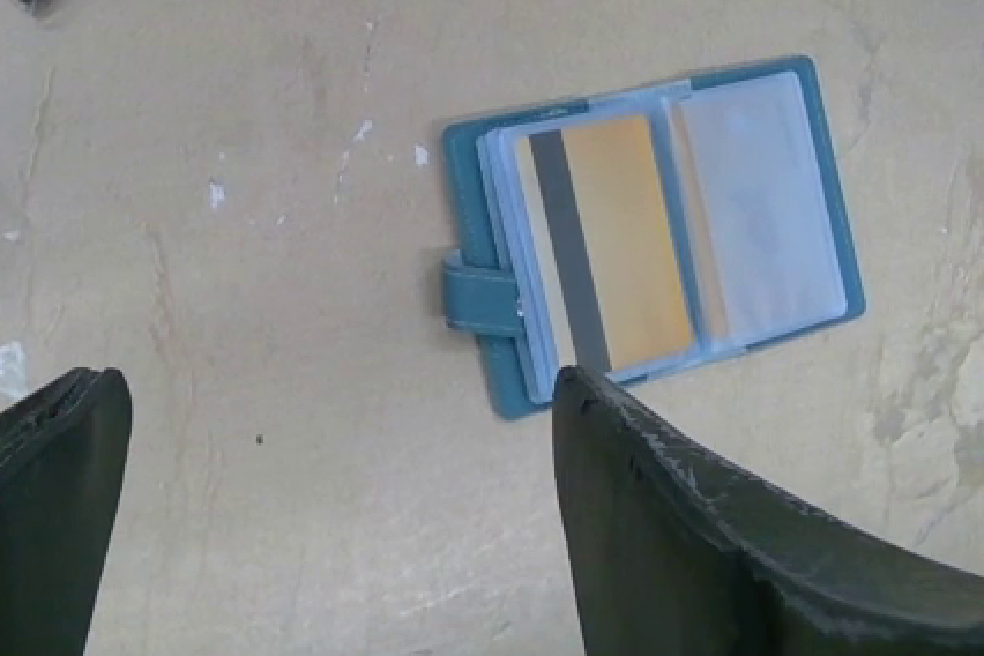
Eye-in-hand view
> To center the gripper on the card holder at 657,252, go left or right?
right
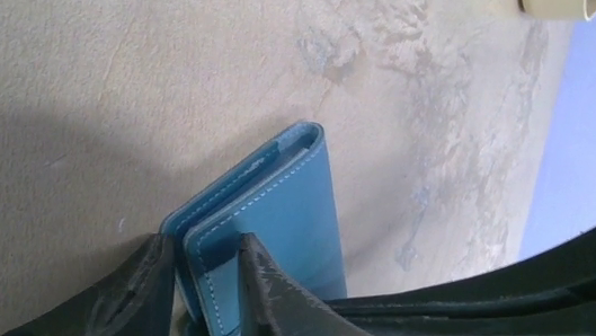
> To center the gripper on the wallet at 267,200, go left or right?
right
